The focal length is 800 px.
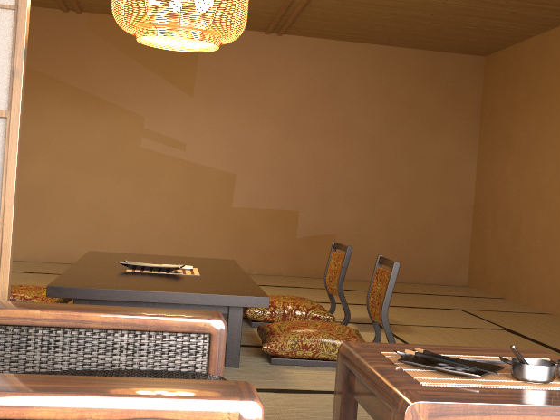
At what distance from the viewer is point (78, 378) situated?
124 centimetres

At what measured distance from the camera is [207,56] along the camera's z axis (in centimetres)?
820

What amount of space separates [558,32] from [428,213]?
95.2 inches

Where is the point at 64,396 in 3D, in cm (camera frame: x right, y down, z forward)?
(-30, 26, 114)

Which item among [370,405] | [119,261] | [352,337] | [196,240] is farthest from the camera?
[196,240]

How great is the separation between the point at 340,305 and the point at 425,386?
193 inches

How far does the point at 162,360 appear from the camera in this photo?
190 cm

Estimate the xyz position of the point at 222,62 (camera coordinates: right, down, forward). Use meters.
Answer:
(-0.59, -1.50, 8.23)

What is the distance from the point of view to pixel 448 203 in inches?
339

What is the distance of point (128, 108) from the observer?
26.6 ft

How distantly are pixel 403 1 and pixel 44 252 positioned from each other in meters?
4.23

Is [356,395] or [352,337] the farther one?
[352,337]

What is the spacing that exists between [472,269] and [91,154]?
4.14 meters

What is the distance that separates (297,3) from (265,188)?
212 cm

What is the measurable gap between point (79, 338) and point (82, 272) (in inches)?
93.7

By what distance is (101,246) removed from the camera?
26.6 ft

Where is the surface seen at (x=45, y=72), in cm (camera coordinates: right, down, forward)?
(-230, -135, 799)

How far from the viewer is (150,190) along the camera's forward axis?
26.8 ft

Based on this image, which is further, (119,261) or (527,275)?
(527,275)

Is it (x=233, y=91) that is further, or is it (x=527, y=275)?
(x=233, y=91)

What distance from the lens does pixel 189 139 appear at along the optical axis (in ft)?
26.9

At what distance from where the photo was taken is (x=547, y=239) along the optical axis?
6899 millimetres

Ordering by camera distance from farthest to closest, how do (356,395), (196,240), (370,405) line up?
(196,240), (356,395), (370,405)
